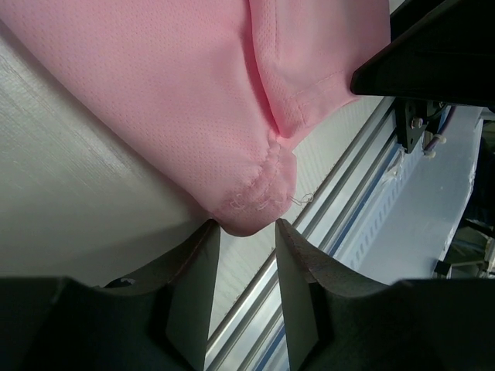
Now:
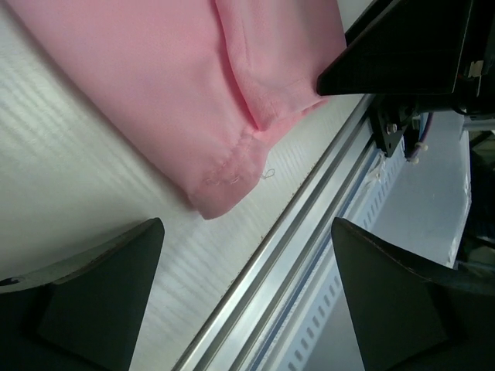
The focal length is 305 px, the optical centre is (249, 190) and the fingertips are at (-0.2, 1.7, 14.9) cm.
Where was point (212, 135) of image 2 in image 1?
[237, 146]
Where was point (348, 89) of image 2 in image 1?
[388, 90]
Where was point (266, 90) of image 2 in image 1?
[294, 89]
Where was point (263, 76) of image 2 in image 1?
[291, 70]
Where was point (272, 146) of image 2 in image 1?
[292, 147]
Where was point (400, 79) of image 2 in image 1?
[453, 84]
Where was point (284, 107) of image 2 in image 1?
[313, 112]
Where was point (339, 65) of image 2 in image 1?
[383, 61]
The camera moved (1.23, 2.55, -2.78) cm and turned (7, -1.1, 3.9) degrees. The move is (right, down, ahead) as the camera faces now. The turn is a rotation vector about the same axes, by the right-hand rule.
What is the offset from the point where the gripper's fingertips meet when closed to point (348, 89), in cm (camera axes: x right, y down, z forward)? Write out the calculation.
In image 1: (388, 90)
Lens distortion: small
Without the rotation = (388, 90) rotated by (-7, 1.1, -3.9) degrees = (385, 120)
Shift in x = 385 - 348 = 37 px
Pixels from centre = 385 - 249 = 136 px
Depth = (focal length × move right - pixels from centre × move ahead) / shift = (305 × 1.23 - 136 × (-2.78)) / 37 = (375.15 - (-378.08)) / 37 = 753.23 / 37 = 20.4 cm
Right of the camera = (x - centre x) × depth / focal length = (348 - 249) × 20.4 / 305 = 6.6 cm
Down from the camera = (y - centre y) × depth / focal length = (89 - 190) × 20.4 / 305 = -6.8 cm
Offset = (right, down, depth) - fingertips = (6.6, -6.8, 20.4) - (-0.2, 1.7, 14.9) = (6.8, -8.5, 5.5) cm
Between the fingers? no
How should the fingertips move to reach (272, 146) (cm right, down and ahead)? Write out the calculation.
In image 1: (292, 147)
Lens distortion: small
Without the rotation = (292, 147) rotated by (-7, 1.1, -3.9) degrees = (296, 181)
Shift in y = 181 - 146 = 35 px
Pixels from centre = 181 - 190 = -9 px
Depth = (focal length × move down - pixels from centre × move ahead) / shift = (305 × 2.55 - (-9) × (-2.78)) / 35 = (777.75 - 25.02) / 35 = 752.73 / 35 = 21.5 cm
Right of the camera = (x - centre x) × depth / focal length = (272 - 249) × 21.5 / 305 = 1.6 cm
Down from the camera = (y - centre y) × depth / focal length = (146 - 190) × 21.5 / 305 = -3.1 cm
Offset = (right, down, depth) - fingertips = (1.6, -3.1, 21.5) - (-0.2, 1.7, 14.9) = (1.8, -4.8, 6.6) cm
Between the fingers? no
